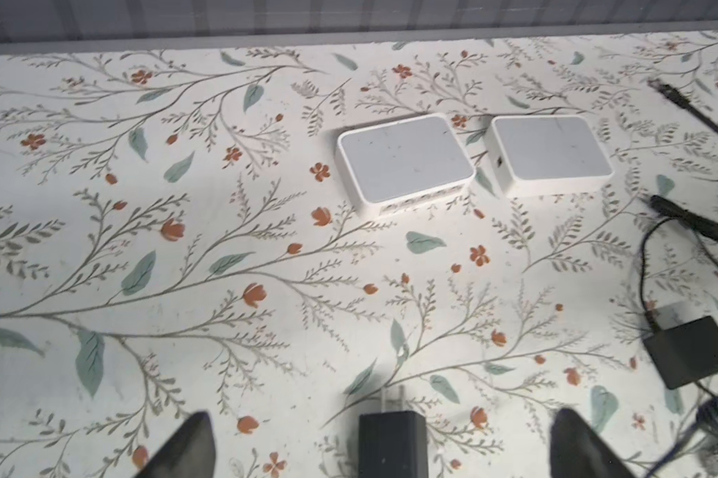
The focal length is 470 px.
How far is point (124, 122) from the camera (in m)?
0.373
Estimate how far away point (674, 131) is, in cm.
50.0
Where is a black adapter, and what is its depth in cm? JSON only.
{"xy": [392, 434], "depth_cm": 26.1}
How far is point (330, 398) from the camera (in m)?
0.291
